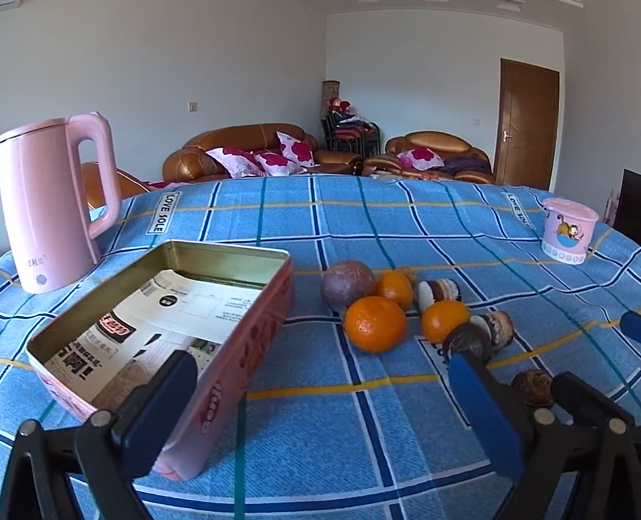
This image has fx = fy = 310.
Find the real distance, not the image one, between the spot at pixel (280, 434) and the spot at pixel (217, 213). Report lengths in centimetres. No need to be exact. Best guess: 35cm.
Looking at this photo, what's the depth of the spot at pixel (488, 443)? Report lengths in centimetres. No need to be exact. Estimated at 7cm.
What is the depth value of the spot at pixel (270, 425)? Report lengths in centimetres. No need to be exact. About 16cm.
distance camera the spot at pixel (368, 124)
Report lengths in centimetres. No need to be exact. It's 384cm away.
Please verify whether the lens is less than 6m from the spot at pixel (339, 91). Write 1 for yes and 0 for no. 1
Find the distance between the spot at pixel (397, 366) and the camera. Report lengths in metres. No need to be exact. It's about 0.20m away.
